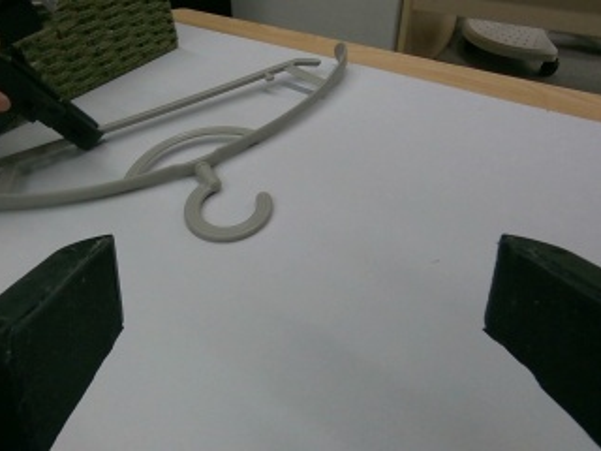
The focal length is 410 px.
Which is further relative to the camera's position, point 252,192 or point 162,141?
point 162,141

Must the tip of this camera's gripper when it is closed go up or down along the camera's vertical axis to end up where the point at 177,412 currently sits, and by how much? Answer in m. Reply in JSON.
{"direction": "down", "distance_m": 0.086}

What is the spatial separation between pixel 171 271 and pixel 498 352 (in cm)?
19.3

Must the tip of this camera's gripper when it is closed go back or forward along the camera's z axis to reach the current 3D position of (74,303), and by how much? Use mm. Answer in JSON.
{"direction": "back", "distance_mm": 42}

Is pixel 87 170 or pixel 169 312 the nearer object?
pixel 169 312

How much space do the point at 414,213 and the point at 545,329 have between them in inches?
8.42

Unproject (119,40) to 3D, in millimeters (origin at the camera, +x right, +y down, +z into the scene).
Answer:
(-206, -211, 446)

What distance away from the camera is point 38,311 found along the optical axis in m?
0.061

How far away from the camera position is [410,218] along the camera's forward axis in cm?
28.9

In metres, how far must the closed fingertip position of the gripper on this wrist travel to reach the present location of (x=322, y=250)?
0.157

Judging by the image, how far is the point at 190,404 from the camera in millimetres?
199

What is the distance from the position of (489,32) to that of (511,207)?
5.402 feet

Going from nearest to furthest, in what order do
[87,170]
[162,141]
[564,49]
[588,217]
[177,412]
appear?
[177,412] → [588,217] → [87,170] → [162,141] → [564,49]

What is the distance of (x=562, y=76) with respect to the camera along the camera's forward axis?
5.212ft

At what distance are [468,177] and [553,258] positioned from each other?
9.85 inches

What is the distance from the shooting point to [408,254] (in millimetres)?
267

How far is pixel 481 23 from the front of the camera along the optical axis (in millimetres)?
1686

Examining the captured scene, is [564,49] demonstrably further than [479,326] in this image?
Yes

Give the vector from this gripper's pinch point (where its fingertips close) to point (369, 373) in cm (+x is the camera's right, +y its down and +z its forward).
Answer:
(3.5, 6.9, 9.9)

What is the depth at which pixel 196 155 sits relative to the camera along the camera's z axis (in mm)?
347

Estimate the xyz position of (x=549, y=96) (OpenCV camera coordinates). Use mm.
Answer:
(246, -128, 426)

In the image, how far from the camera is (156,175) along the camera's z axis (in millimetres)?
318

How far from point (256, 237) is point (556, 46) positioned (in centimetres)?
197.7

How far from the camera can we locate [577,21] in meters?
1.167

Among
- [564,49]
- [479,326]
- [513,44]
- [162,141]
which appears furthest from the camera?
[564,49]

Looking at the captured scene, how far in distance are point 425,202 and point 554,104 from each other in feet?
0.717

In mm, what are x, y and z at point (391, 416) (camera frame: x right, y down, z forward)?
(43, 90, 197)
